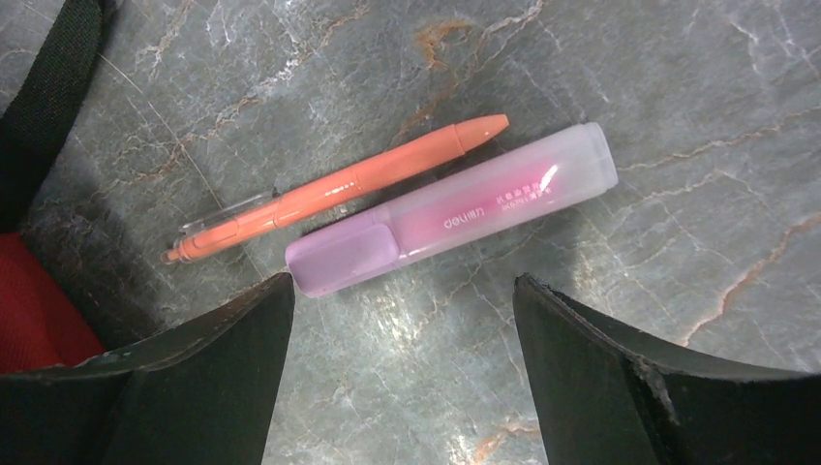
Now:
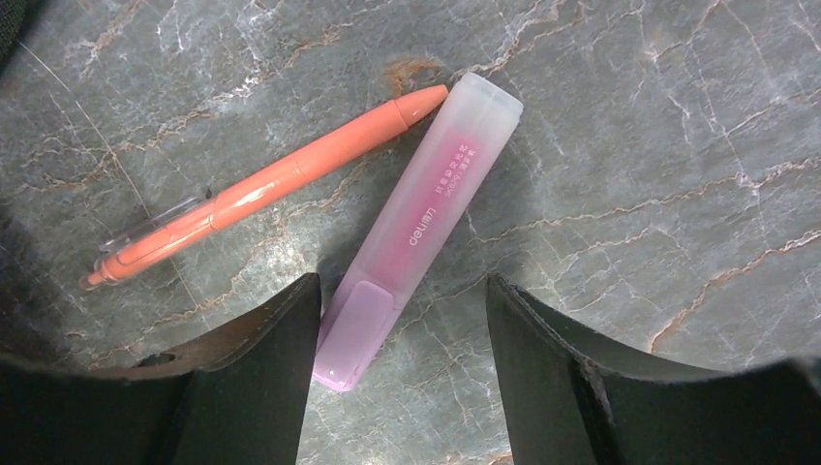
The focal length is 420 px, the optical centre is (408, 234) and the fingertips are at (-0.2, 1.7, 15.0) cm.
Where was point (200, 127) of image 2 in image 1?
[251, 112]
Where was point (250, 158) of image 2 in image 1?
[297, 137]
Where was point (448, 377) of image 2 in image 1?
[502, 339]
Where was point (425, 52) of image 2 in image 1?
[454, 12]
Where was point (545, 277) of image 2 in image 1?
[597, 233]
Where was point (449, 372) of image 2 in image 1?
[502, 334]
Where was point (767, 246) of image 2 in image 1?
out of view
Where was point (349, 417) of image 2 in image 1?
[407, 379]
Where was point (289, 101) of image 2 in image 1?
[328, 78]
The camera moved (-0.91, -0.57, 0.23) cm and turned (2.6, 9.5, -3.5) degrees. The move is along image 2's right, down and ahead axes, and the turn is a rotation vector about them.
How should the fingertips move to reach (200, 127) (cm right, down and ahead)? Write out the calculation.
Match in image 1: (251, 112)
Lens distortion: small
With the camera's turn undone = (251, 112) rotated by (-2.6, -9.5, 3.5) degrees = (176, 112)
Shift in x = 176 - 200 = -24 px
Pixels from centre = 176 - 408 = -232 px
Depth = (focal length * move right - pixels from centre * move ahead) / shift = (420 * (-0.91) - (-232) * 0.23) / (-24) = (-382.2 - (-53.36)) / (-24) = -328.84 / (-24) = 13.7 cm
Right of the camera = (x - centre x) * depth / focal length = (200 - 408) * 13.7 / 420 = -6.8 cm
Down from the camera = (y - centre y) * depth / focal length = (127 - 234) * 13.7 / 420 = -3.5 cm
From the fingertips = (right, down, depth) - fingertips = (-6.8, -3.5, 13.7) - (-0.2, 1.7, 15.0) = (-6.6, -5.2, -1.3) cm
Between the fingers? no
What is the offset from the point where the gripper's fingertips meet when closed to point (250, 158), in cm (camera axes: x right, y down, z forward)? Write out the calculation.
Match in image 1: (297, 137)
Lens distortion: small
With the camera's turn undone = (297, 137) rotated by (-2.6, -9.5, 3.5) degrees = (226, 143)
Shift in x = 226 - 250 = -24 px
Pixels from centre = 226 - 408 = -182 px
Depth = (focal length * move right - pixels from centre * move ahead) / shift = (420 * (-0.91) - (-182) * 0.23) / (-24) = (-382.2 - (-41.86)) / (-24) = -340.34 / (-24) = 14.2 cm
Right of the camera = (x - centre x) * depth / focal length = (250 - 408) * 14.2 / 420 = -5.3 cm
Down from the camera = (y - centre y) * depth / focal length = (158 - 234) * 14.2 / 420 = -2.6 cm
From the fingertips = (right, down, depth) - fingertips = (-5.3, -2.6, 14.2) - (-0.2, 1.7, 15.0) = (-5.1, -4.3, -0.8) cm
Between the fingers? no
